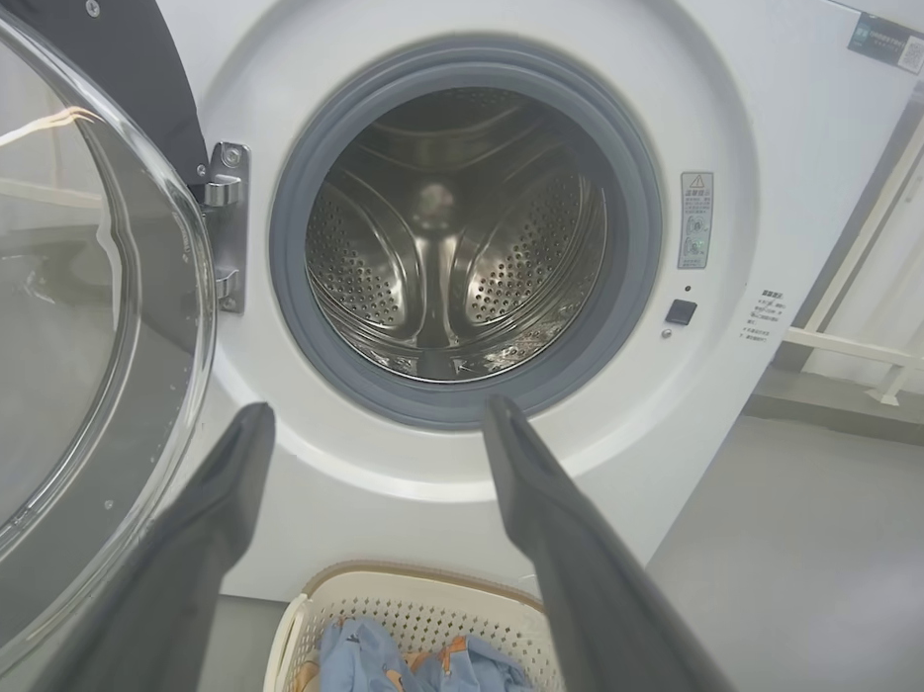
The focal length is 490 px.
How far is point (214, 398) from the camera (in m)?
0.446
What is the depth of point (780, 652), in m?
0.678
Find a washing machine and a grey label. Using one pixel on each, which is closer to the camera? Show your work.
Washing machine: at (358, 204), depth ≈ 42.3 cm
Grey label: at (696, 181), depth ≈ 38.4 cm
Depths: 38.4 < 42.3
Answer: grey label
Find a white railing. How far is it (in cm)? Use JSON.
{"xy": [912, 359], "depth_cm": 134.9}
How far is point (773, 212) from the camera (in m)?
0.377
